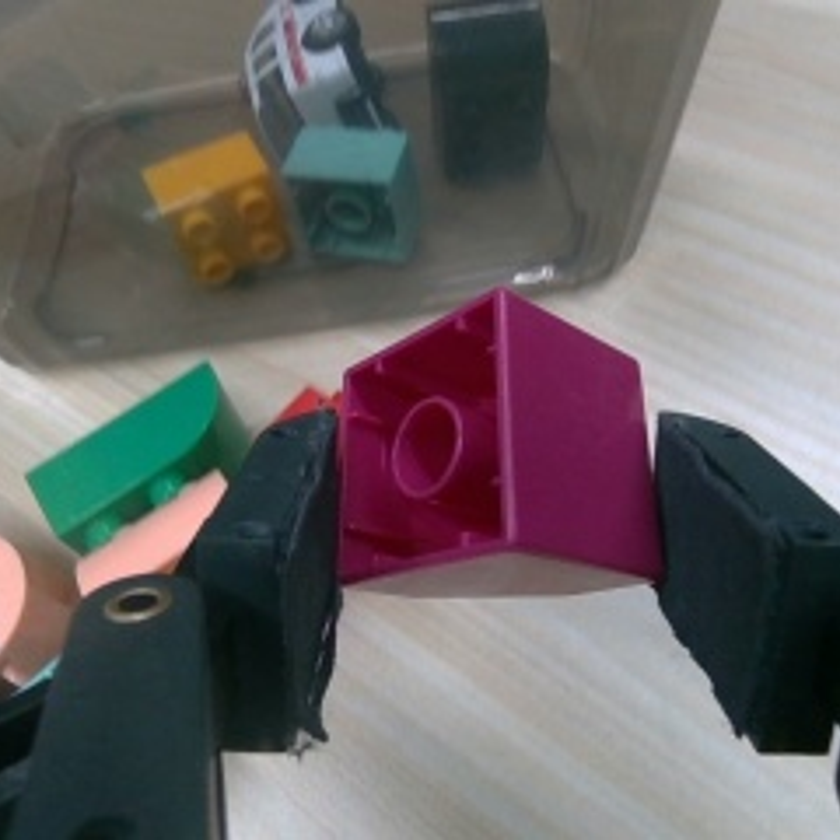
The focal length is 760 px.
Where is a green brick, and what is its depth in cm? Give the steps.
Location: (180, 439)
Opposite edges: (43, 513), (231, 412)
Size in pixels = sqrt((231 - 43)^2 + (513 - 412)^2) = 213 px
Actual size ≈ 4.6 cm
Depth = focal length * actual size / size in pixels = 760 * 4.6 / 213 = 16.4 cm
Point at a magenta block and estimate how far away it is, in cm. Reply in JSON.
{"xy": [544, 477], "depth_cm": 8.1}
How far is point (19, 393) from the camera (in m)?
0.221
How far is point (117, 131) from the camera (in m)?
0.149
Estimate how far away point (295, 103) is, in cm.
14.8
